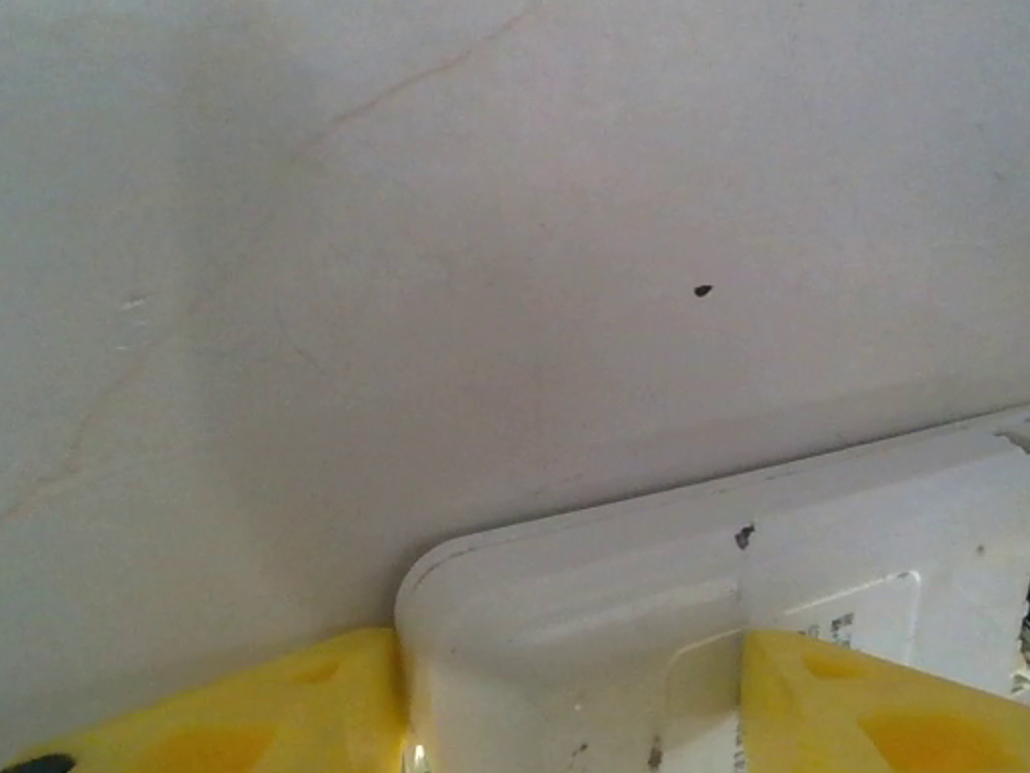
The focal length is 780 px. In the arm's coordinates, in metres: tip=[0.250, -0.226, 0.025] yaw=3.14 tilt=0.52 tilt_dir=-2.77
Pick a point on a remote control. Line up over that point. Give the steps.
Remote control: at (599, 619)
Going straight down, the gripper lands at: (572, 669)
Offset right in the picture ≈ 0.000 m
Offset up in the picture ≈ 0.010 m
Picture right, in the arm's axes = (cos(yaw), sin(yaw)) = (cos(3.14), sin(3.14)) = (-1.000, 0.002)
Picture up, in the arm's axes = (-sin(yaw), cos(yaw)) = (-0.002, -1.000)
Move = offset right × picture right + offset up × picture up = 0.000 × (-1.000, 0.002) + 0.010 × (-0.002, -1.000) = (0.000, -0.010) m
Goal = tip + move = (0.250, -0.226) + (0.000, -0.010) = (0.250, -0.236) m
Length of the move = √(0.000² + (-0.010)²) = 0.010 m
Lined up already (within 0.02 m)? 0.010 < 0.02, so yes
